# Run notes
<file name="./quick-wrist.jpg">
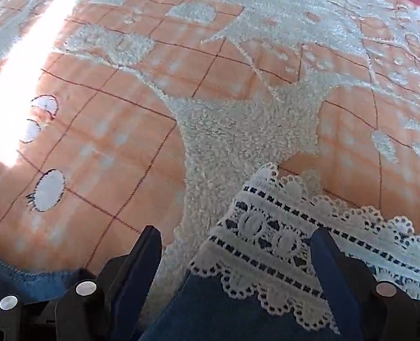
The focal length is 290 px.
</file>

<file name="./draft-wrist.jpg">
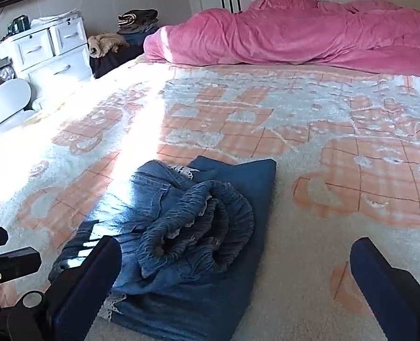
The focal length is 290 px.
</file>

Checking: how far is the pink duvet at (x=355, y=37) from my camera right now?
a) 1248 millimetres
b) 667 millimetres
b) 667 millimetres

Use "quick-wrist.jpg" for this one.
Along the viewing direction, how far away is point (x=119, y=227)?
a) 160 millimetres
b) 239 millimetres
a) 160 millimetres

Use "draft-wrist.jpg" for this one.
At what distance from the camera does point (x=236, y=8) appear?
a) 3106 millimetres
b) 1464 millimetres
a) 3106 millimetres

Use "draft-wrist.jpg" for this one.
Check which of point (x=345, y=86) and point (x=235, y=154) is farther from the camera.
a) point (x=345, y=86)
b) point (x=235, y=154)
a) point (x=345, y=86)

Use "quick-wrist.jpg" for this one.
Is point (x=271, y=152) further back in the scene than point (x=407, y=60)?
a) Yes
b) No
b) No

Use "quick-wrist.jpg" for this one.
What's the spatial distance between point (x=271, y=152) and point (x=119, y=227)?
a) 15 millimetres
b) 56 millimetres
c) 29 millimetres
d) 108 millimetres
d) 108 millimetres

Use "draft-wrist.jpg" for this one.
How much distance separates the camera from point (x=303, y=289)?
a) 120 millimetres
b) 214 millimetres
b) 214 millimetres

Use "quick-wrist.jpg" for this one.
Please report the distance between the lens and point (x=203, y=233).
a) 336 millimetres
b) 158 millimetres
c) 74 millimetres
b) 158 millimetres

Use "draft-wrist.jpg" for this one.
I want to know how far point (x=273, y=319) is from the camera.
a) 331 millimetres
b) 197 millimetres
b) 197 millimetres

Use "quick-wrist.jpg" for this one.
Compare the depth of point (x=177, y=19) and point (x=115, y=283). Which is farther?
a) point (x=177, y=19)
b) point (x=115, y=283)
a) point (x=177, y=19)

